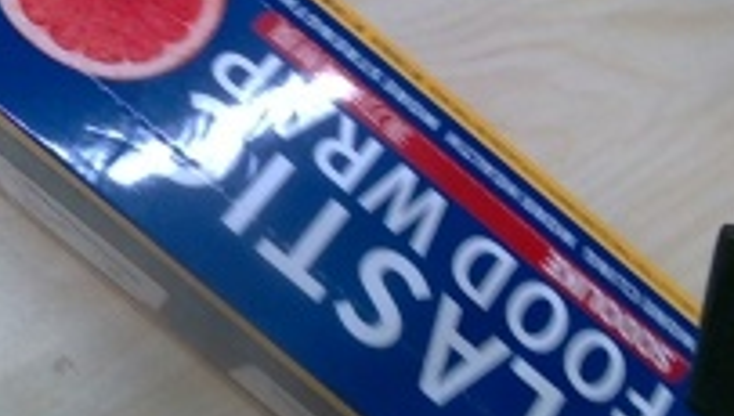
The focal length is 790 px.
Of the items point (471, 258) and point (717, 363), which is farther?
point (471, 258)

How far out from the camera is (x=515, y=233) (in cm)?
12.4

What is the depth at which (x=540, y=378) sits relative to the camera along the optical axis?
0.119 meters

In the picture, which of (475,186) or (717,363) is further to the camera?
(475,186)

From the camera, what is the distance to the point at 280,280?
108mm

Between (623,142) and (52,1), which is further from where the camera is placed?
(623,142)

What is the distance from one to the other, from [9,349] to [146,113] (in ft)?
0.203

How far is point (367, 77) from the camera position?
0.123 meters

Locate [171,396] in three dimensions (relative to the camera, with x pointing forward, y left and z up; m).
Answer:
(0.148, 0.038, -0.037)

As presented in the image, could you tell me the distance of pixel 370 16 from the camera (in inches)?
7.53

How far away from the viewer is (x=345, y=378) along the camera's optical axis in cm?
10.8

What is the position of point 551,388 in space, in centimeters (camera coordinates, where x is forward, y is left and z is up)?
(11.9, -2.6, -2.6)

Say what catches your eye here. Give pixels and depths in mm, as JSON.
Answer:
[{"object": "box", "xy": [345, 208], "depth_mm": 115}]

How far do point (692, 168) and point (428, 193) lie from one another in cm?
12.2

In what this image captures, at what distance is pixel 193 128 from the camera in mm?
110

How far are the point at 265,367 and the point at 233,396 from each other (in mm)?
37

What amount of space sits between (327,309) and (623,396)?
4.7 centimetres

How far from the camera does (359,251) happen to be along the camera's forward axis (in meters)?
0.114
